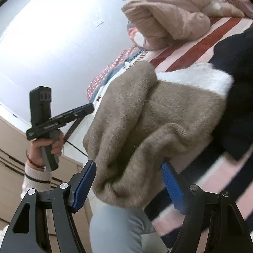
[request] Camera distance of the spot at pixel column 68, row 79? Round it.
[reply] Depth: 178 centimeters.
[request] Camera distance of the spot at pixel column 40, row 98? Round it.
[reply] Depth: 21 centimeters.
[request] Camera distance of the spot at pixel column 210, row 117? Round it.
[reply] Depth: 11 centimeters.
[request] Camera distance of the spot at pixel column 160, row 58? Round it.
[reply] Depth: 39 centimeters.
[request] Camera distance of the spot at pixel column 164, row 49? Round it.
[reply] Depth: 42 centimeters.
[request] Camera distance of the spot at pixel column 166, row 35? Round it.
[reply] Depth: 36 centimeters.
